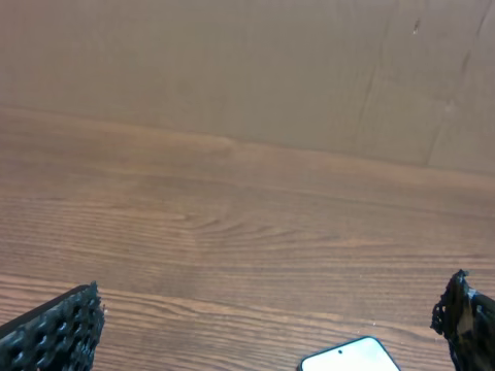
Question: what's the in-plane offset to the phone seen at [358, 356] from the tool tip's line
a) left: 3.0 in, up: 6.4 in
b) right: 3.0 in, up: 6.4 in
c) left: 3.0 in, down: 6.4 in
d) right: 3.0 in, down: 6.4 in
Answer: d) right: 3.0 in, down: 6.4 in

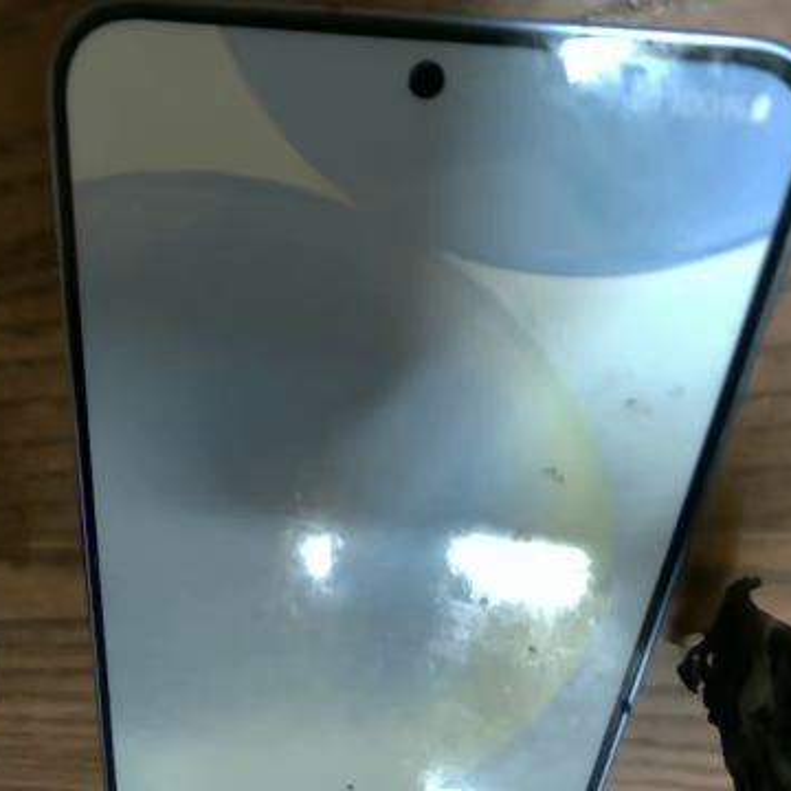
Question: what's the in-plane offset to the phone seen at [425, 223] from the tool tip's line
a) right: 0.5 in, up: 2.2 in
b) right: 0.5 in, down: 2.2 in
Answer: a) right: 0.5 in, up: 2.2 in

